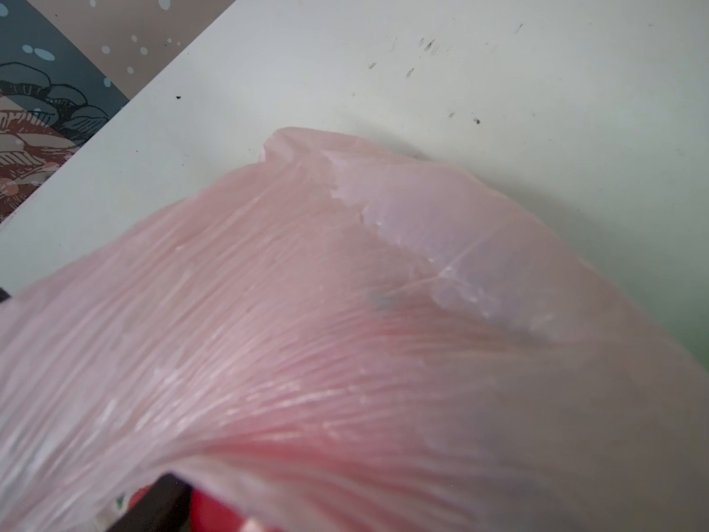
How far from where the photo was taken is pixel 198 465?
7.3cm

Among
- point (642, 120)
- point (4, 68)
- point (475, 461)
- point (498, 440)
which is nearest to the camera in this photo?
point (475, 461)

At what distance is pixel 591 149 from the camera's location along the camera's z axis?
0.855ft

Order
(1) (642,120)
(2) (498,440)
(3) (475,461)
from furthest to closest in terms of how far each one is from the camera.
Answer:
(1) (642,120) > (2) (498,440) > (3) (475,461)

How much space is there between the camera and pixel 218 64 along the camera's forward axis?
1.103 feet

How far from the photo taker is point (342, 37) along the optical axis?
324 millimetres

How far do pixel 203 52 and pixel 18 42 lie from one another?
17.5cm

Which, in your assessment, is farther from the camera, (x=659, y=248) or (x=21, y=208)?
(x=21, y=208)

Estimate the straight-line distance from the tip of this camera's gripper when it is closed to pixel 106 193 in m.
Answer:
0.356

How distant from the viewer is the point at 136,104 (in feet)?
1.100

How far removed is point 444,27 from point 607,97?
167mm

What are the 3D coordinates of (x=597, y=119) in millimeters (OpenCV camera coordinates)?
(216, -122, 267)

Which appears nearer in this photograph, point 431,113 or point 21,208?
point 431,113

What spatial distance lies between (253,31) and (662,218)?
1.435 ft

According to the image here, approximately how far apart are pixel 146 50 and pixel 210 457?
0.494 m

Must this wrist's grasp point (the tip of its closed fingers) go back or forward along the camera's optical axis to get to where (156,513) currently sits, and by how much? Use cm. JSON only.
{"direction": "back", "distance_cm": 3.5}

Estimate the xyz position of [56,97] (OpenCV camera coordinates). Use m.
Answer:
(-0.353, -0.187, 0.342)

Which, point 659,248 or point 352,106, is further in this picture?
point 352,106

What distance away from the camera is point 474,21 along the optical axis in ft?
1.014

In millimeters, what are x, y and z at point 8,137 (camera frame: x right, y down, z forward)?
(-396, -138, 331)

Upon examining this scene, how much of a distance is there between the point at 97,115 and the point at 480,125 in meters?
0.472

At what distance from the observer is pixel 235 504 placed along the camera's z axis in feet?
0.267

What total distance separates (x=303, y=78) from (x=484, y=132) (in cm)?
19.3

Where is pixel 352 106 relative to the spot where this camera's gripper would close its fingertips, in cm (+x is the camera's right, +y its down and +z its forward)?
(0.0, -20.0, 20.5)

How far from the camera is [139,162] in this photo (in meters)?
0.313

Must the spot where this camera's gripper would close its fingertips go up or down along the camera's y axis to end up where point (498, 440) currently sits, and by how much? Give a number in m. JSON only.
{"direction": "down", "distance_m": 0.020}

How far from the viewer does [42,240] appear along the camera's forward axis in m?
0.302
